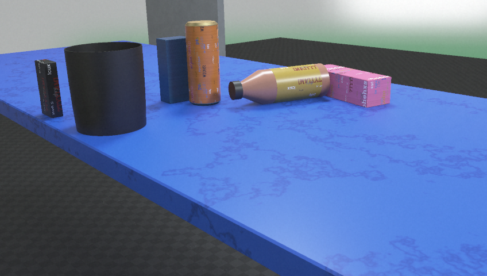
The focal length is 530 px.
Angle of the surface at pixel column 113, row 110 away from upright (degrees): 2
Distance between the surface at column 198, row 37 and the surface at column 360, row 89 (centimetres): 26.9
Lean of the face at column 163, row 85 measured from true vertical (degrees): 0
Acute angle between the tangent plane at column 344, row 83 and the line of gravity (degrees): 0
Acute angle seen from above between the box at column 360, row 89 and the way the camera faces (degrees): 29
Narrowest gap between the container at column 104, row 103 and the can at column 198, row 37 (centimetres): 10.3
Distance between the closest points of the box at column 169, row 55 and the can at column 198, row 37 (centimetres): 0.6
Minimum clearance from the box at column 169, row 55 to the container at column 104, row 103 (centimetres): 9.0
